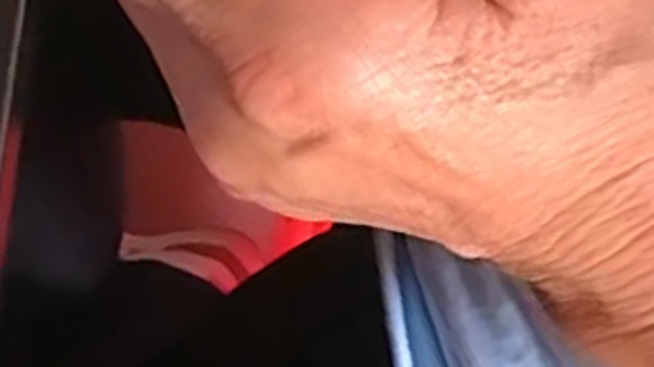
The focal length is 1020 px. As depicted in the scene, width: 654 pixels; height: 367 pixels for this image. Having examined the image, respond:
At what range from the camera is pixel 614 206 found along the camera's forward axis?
0.162 metres

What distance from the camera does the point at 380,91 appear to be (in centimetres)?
14.1

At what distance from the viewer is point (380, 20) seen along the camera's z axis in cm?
13.8

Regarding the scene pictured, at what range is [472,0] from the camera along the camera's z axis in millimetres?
140

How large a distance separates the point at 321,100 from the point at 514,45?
27mm

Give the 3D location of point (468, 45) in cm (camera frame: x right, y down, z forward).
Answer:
(1.9, -1.9, 14.1)

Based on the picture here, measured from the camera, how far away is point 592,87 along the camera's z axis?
149 millimetres

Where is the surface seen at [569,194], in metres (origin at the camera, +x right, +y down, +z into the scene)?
(0.037, 0.002, 0.161)

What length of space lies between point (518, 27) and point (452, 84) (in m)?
0.011

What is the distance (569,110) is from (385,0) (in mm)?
33

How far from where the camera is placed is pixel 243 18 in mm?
139

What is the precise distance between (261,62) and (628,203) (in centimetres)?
6.2

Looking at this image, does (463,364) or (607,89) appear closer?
(607,89)

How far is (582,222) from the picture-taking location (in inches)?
6.49

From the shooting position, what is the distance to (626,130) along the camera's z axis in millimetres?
155

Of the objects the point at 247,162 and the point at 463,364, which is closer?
the point at 247,162

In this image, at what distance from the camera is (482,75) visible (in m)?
0.144

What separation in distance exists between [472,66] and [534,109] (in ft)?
0.042

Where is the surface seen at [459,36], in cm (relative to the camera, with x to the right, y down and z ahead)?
(1.8, -2.0, 14.1)
